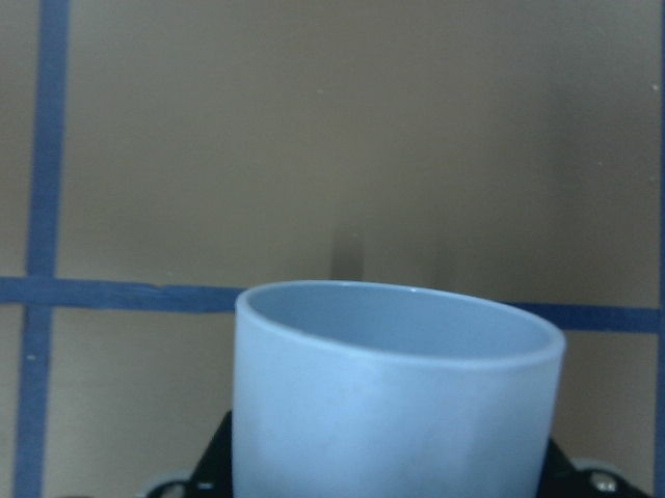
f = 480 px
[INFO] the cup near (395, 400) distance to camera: 9.4cm
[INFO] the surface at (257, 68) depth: 17.9cm
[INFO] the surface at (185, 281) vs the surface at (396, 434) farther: the surface at (185, 281)
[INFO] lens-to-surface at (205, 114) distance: 17.6cm
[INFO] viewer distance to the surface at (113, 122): 17.3cm
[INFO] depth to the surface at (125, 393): 17.0cm
